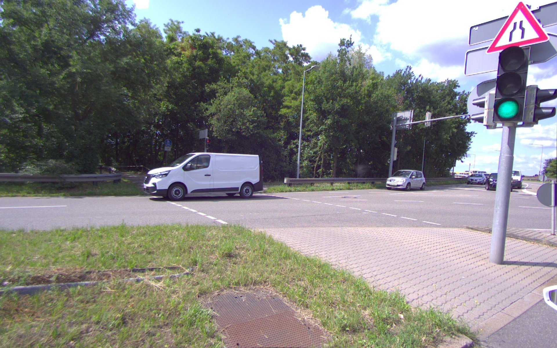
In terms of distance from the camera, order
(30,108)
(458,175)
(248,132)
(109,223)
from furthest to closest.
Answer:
(458,175) > (248,132) > (30,108) > (109,223)

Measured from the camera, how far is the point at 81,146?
551 inches

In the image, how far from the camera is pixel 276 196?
13348 mm

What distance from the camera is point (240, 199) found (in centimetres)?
1177

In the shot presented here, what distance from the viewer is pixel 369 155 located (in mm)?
32467

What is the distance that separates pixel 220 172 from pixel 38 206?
6.02m

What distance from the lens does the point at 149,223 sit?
6.19m

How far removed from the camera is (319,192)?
635 inches

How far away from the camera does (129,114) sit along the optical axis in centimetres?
1532

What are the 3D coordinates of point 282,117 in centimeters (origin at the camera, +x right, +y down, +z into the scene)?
(26, -701, 3524)

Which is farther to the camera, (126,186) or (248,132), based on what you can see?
(248,132)

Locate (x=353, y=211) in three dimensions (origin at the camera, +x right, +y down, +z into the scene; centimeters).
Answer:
(238, 111, 934)

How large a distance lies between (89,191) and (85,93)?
21.2ft

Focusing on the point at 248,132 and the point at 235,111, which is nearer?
the point at 235,111

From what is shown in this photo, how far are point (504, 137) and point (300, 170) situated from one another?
22.3m

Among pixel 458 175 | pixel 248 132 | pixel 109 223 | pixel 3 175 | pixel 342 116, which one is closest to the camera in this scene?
pixel 109 223

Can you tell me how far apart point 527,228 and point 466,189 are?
652 inches

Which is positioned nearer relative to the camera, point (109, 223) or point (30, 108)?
point (109, 223)

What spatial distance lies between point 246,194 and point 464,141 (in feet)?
127

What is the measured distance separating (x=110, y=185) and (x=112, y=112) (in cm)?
423

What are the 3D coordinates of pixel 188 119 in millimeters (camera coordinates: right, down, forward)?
(-7599, -4470, 23634)

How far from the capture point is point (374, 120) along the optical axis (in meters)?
27.4

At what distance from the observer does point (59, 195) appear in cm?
1115
